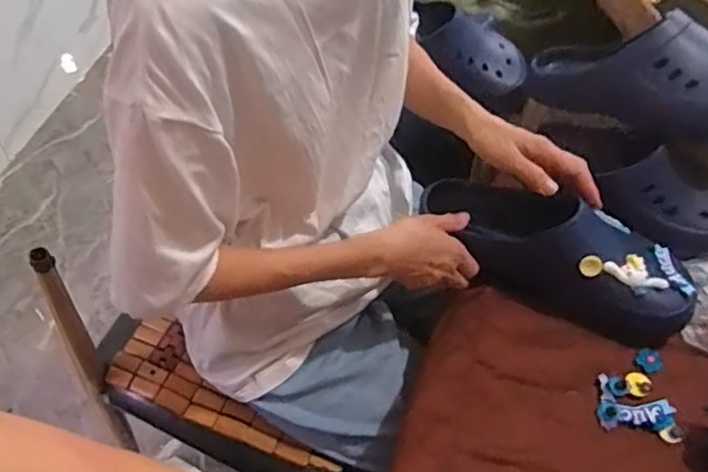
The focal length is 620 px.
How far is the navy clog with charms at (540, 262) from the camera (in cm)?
65.6
